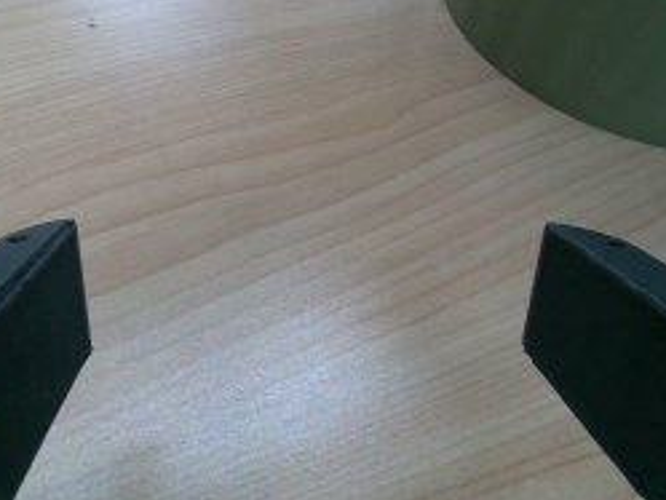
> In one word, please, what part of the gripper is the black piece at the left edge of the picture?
Finger
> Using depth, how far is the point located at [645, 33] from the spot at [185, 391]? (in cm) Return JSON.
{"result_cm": 17.2}
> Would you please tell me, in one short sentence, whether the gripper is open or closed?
The gripper is open.
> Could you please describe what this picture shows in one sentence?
The picture shows a pale wood-grain surface with a black gripper at the left and right edges and part of a green object with a curved edge in the top right corner.
